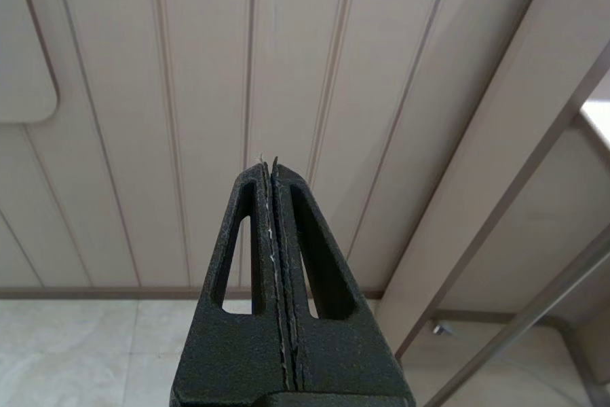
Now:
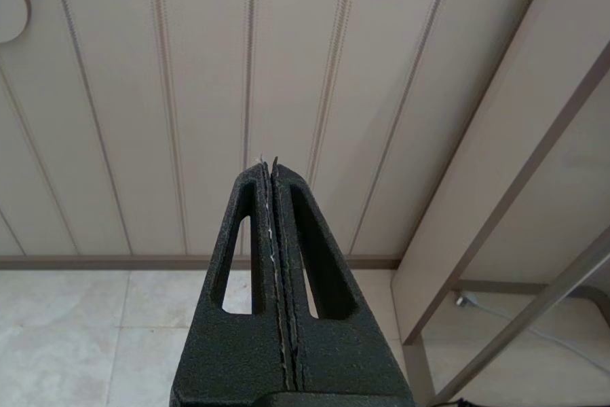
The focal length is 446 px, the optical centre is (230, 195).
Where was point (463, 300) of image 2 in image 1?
[439, 329]
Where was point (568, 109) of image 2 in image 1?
[509, 195]
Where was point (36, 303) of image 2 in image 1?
[54, 331]
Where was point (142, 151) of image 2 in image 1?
[152, 203]
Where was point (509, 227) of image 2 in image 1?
[479, 267]
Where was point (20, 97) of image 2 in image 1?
[46, 161]
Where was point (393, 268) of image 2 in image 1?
[377, 298]
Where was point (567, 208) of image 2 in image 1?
[528, 252]
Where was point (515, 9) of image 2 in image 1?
[473, 97]
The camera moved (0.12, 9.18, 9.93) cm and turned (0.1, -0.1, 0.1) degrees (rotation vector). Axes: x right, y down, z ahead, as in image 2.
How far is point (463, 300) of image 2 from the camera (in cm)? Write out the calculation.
In image 1: (439, 329)
Lens distortion: small
With the camera's turn undone = (439, 329) rotated by (-0.1, 0.1, -0.1) degrees = (440, 330)
Shift in y = 330 - 300 = 30 px
Pixels from centre = 330 - 195 = 135 px
Depth = (focal length × move down - pixels from centre × move ahead) / shift = (446 × 9.18 - 135 × 9.93) / 30 = (4094.28 - 1340.55) / 30 = 2753.73 / 30 = 91.8 cm
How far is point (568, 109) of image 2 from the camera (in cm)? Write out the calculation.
In image 1: (509, 195)
Lens distortion: small
With the camera's turn undone = (509, 195) rotated by (-0.1, 0.1, -0.1) degrees = (510, 195)
Shift in y = 195 - 109 = 86 px
Pixels from centre = 195 - 195 = 0 px
Depth = (focal length × move down - pixels from centre × move ahead) / shift = (446 × 9.18 - 0 × 9.93) / 86 = (4094.28 - 0) / 86 = 4094.28 / 86 = 47.6 cm
